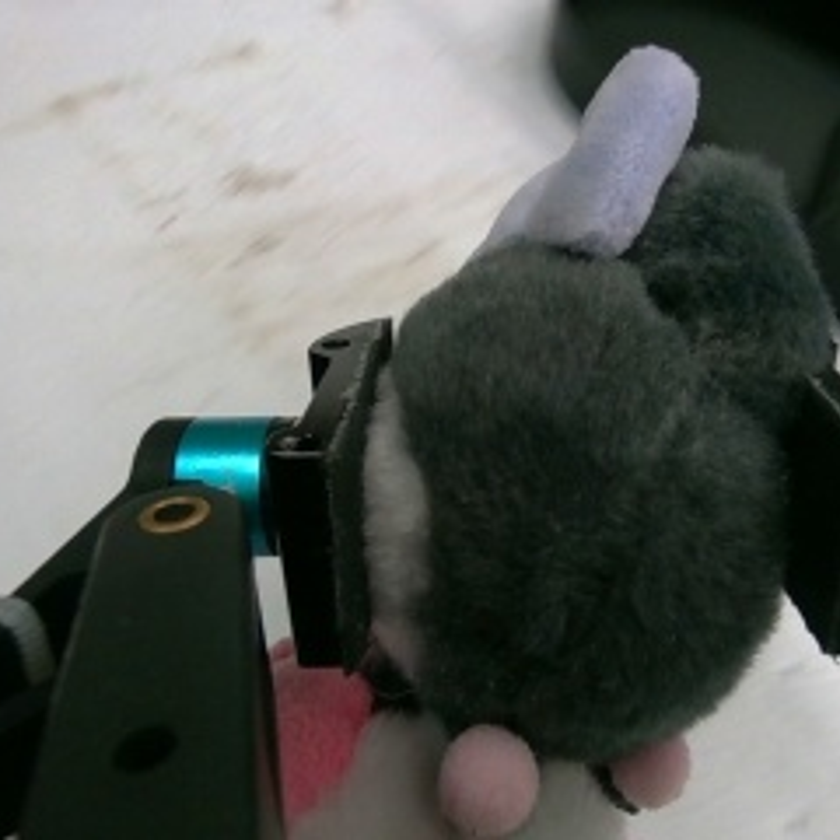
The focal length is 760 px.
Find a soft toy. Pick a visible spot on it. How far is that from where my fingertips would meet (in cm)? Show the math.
Where the fingertips would meet: pixel (562, 477), depth ≈ 11.2 cm
Soft toy: pixel (603, 362), depth ≈ 8.7 cm
Forward = object depth - fingertip depth = 8.7 - 11.2 = -2.5 cm
Right of the fingertips ≈ 0.3 cm
Down from the fingertips ≈ -1.5 cm
Total distance = √(forward² + right² + down²) = √((-2.5)² + 0.3² + (-1.5)²) = 2.9 cm
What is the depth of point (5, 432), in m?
0.186
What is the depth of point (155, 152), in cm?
25.0
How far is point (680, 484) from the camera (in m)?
0.087
